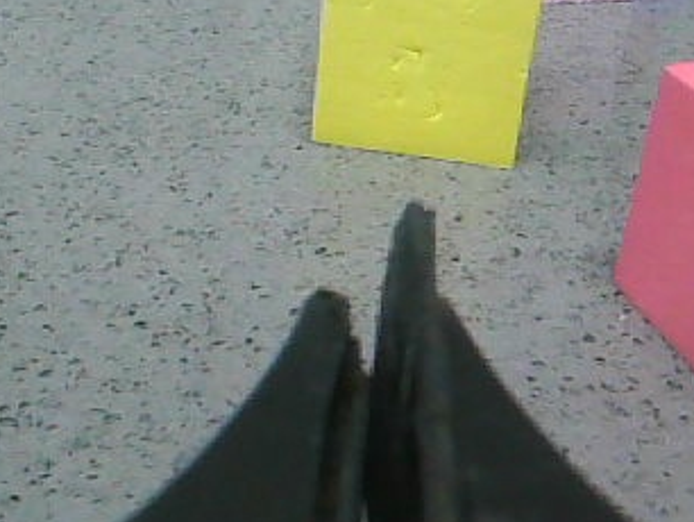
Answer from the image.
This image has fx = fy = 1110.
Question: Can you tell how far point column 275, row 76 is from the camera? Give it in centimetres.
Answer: 36.3 cm

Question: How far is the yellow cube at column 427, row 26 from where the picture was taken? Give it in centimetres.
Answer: 30.1 cm

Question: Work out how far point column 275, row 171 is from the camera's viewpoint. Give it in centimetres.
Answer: 31.0 cm

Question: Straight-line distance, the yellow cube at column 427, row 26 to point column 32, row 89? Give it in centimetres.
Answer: 12.6 cm

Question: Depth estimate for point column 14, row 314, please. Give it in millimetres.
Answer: 250 mm

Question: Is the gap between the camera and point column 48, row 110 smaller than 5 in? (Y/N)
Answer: N

